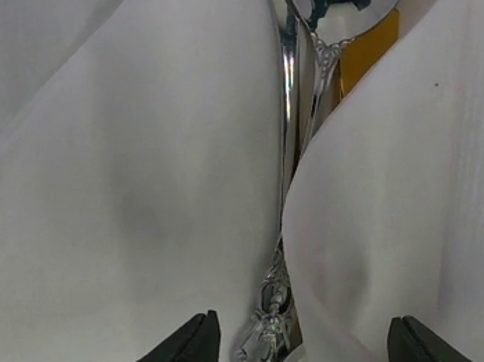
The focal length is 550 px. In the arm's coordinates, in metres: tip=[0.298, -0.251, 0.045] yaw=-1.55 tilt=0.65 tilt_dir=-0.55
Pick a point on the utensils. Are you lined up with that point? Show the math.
Utensils: at (287, 95)
Going straight down, the gripper lands at: (301, 329)
Error right in the image ≈ 0.007 m (measured in the arm's xy plane; from this camera angle, the point appears left of the landing spot)
Error up in the image ≈ 0.060 m
Image right, in the arm's axes = (cos(yaw), sin(yaw)) = (cos(-1.55), sin(-1.55)) = (0.021, -1.000)
Image up, in the arm's axes = (-sin(yaw), cos(yaw)) = (1.000, 0.021)
Move = error right × image right + error up × image up = 0.007 × (0.021, -1.000) + 0.060 × (1.000, 0.021) = (0.060, -0.006) m
New position = tip + move = (0.298, -0.251) + (0.060, -0.006) = (0.358, -0.257) m
Length of the move = √(0.060² + (-0.006)²) = 0.060 m
Lined up (within 0.02 m)? 0.060 ≥ 0.02, so no
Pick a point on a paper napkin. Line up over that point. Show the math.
Paper napkin: at (79, 205)
Going straight down, the gripper lands at: (301, 329)
Error right in the image ≈ -0.052 m
Error up in the image ≈ 0.032 m
Image right, in the arm's axes = (cos(yaw), sin(yaw)) = (cos(-1.55), sin(-1.55)) = (0.021, -1.000)
Image up, in the arm's axes = (-sin(yaw), cos(yaw)) = (1.000, 0.021)
Move = error right × image right + error up × image up = -0.052 × (0.021, -1.000) + 0.032 × (1.000, 0.021) = (0.031, 0.053) m
New position = tip + move = (0.298, -0.251) + (0.031, 0.053) = (0.329, -0.198) m
Length of the move = √(0.031² + 0.053²) = 0.061 m
Lined up already (within 0.02 m)? 0.061 ≥ 0.02, so no
